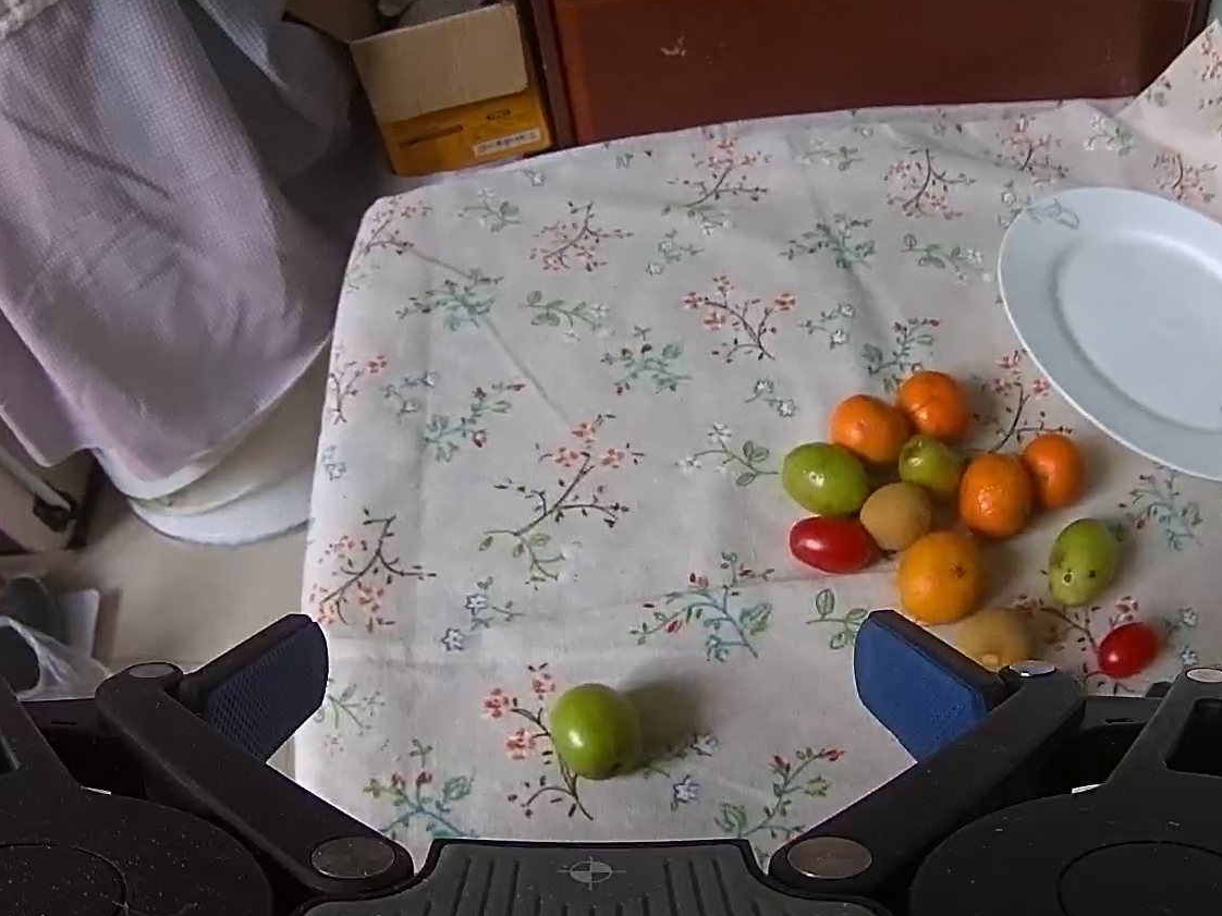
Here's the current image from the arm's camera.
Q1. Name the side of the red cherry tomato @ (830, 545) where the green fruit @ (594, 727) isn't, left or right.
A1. right

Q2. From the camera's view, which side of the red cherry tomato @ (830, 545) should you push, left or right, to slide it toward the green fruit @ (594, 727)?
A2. right

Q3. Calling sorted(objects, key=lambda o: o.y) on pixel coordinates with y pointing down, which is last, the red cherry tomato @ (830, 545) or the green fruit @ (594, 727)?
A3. the green fruit

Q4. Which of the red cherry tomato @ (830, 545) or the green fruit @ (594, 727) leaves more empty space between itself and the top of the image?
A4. the green fruit

